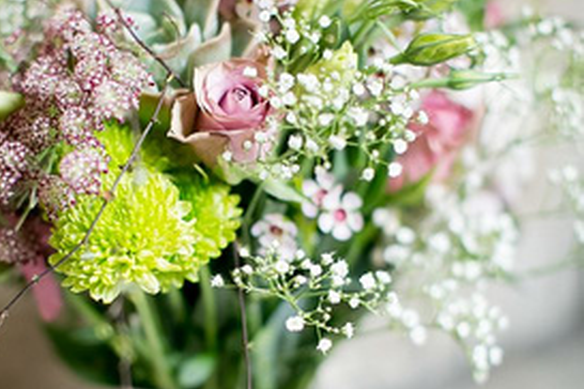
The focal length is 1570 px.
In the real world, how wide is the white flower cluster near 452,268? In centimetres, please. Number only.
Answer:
6.5
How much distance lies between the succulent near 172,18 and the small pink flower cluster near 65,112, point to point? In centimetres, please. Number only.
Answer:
7.0
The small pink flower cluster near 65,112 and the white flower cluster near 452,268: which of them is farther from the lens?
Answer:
white flower cluster
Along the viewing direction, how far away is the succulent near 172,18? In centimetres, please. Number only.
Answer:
69.9
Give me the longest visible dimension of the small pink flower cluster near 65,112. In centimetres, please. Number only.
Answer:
9.3
